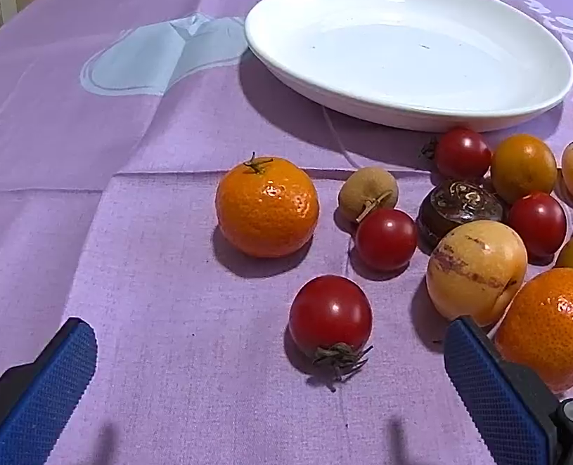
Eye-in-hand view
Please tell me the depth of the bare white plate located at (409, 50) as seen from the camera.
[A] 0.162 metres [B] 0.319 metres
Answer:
B
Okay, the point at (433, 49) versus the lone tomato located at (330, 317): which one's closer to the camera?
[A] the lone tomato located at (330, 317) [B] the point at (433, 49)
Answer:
A
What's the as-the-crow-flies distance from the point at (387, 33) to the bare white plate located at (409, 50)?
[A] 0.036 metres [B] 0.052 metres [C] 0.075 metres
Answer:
A
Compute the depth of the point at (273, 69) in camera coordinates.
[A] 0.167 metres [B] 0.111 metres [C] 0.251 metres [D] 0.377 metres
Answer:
C
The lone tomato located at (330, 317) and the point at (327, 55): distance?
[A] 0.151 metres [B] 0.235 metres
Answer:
B
